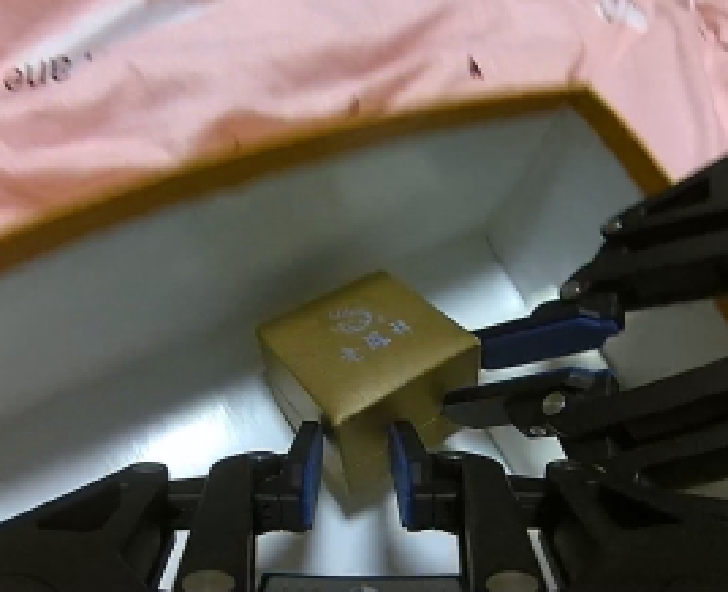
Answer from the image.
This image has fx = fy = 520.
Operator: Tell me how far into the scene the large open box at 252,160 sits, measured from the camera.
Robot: 135 mm
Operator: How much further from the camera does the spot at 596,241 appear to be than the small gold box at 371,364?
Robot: 53 mm
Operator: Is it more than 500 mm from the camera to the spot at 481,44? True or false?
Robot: False
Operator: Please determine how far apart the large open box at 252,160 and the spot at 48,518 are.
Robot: 101 mm
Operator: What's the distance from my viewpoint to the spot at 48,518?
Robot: 68 mm
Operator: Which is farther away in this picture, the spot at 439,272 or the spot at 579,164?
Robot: The spot at 439,272
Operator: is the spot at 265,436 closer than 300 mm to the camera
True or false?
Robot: True
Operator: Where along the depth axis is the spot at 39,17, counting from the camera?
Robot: 282 mm
